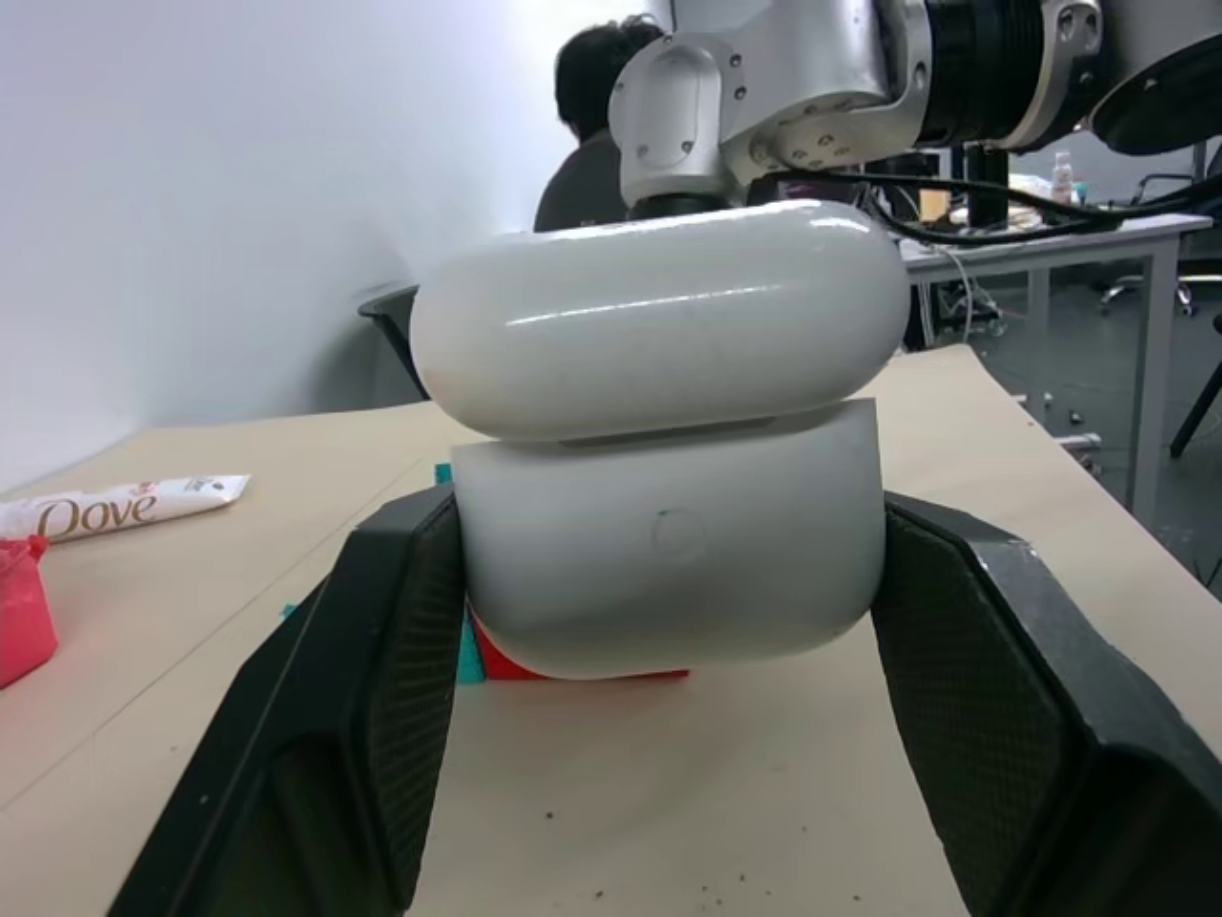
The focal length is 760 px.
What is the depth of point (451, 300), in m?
0.081
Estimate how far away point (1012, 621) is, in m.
0.065
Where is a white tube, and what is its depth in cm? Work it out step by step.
Position in the image: (722, 316)
Edge pixels: (415, 354), (908, 294)
Size in the image = sqrt((908 - 415)**2 + (354 - 294)**2) = 497 px
Actual size ~ 5.4 cm
Depth = focal length * actual size / size in the image = 760 * 5.4 / 497 = 8.3 cm
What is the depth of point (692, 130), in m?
0.283
